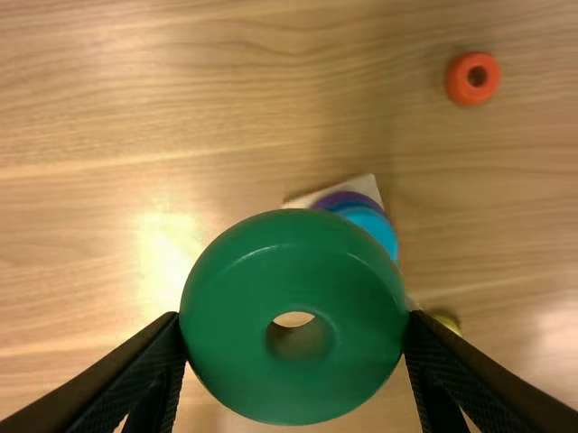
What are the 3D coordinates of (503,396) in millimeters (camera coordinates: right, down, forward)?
(33, 29, 55)

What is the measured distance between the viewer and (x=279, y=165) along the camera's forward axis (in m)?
0.31

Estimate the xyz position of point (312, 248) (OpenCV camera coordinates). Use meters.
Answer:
(0.004, 0.007, 0.077)

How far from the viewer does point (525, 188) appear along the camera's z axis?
0.33 meters

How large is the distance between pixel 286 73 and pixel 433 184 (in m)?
0.17

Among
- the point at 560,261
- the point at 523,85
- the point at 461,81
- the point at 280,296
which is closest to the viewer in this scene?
the point at 280,296

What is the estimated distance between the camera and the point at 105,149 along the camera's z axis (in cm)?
30.0

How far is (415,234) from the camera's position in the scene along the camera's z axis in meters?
0.34

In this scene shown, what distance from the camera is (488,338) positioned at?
0.36 m

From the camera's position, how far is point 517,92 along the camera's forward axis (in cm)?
31.6

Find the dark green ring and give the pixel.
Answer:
[294,261]

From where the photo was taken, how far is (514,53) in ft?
1.02

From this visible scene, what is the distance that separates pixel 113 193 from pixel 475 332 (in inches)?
14.76

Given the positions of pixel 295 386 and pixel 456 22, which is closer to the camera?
pixel 295 386

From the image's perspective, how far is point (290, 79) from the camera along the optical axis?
30.1 cm

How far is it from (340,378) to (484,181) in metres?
0.30

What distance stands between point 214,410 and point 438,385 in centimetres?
35.2

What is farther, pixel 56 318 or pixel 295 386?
pixel 56 318
